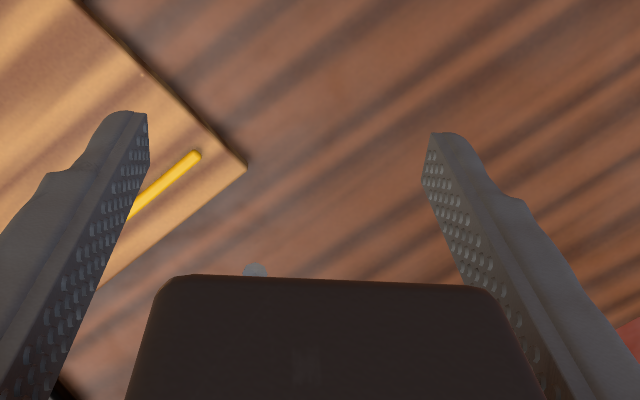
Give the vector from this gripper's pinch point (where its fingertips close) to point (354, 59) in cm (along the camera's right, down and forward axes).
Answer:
(2.4, -4.7, 8.2)

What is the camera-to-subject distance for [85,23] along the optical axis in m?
0.228

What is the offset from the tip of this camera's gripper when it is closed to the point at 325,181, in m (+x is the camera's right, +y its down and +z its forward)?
(0.011, 0.006, 0.113)

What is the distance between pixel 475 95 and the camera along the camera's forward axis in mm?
262

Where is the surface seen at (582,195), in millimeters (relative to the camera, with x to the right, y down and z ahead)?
(136, -2, 294)

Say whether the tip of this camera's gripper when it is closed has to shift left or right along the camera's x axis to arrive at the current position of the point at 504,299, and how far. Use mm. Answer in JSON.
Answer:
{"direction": "right", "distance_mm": 45}

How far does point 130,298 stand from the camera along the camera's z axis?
1.025 feet

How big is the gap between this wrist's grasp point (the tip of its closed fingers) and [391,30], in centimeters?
10.4

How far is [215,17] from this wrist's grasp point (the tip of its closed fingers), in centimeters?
9.9

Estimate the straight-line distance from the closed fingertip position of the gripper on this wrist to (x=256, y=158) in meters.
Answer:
0.107

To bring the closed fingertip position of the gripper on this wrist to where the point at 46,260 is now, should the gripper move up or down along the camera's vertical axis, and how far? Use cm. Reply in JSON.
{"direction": "down", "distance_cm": 2.6}

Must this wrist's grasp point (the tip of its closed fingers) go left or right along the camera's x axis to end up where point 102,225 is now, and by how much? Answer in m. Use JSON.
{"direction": "left", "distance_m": 0.037}

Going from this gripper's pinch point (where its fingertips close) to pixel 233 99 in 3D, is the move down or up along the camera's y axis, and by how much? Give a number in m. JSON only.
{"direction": "up", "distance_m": 0.030}

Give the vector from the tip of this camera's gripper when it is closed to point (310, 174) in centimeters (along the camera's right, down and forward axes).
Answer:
(0.4, 0.3, 11.1)

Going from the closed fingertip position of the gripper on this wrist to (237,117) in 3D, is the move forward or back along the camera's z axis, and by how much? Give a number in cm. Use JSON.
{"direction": "forward", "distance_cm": 9.3}

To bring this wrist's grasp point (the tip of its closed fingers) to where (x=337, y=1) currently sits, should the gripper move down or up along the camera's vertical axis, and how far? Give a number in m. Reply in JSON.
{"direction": "up", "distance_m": 0.067}

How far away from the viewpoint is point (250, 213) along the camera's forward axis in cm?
28.8

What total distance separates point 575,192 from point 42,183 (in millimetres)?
256

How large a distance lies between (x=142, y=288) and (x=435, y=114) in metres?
0.180

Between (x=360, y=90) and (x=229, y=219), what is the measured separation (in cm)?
9.3
